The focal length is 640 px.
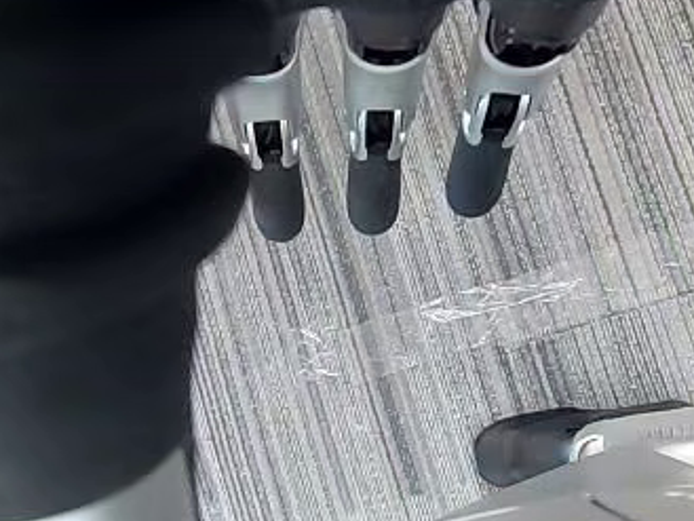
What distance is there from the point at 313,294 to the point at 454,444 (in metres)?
0.201

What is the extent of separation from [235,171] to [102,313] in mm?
20

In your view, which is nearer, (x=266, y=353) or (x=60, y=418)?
(x=60, y=418)

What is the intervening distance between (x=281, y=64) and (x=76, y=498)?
0.104m

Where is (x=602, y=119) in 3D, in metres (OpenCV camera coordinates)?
(0.226, -0.122, 0.618)

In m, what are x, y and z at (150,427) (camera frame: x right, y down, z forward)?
(-0.017, 0.015, 0.054)

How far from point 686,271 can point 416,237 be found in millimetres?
234

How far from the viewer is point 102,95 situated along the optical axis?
0.046m

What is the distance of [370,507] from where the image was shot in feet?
1.942

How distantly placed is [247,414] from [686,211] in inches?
17.43

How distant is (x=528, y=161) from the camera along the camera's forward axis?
624mm

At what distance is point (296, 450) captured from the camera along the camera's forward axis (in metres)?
0.619

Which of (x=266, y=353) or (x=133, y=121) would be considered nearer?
(x=133, y=121)

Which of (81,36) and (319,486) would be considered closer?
(81,36)

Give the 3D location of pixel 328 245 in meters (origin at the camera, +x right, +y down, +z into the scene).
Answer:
(-0.020, -0.013, 0.650)

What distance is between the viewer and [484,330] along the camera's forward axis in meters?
0.602

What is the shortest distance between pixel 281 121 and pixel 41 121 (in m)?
0.117

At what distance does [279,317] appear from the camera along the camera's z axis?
25.51 inches

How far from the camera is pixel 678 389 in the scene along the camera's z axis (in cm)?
56.2

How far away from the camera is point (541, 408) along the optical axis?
1.906 feet

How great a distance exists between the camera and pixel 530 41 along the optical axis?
14.0 cm
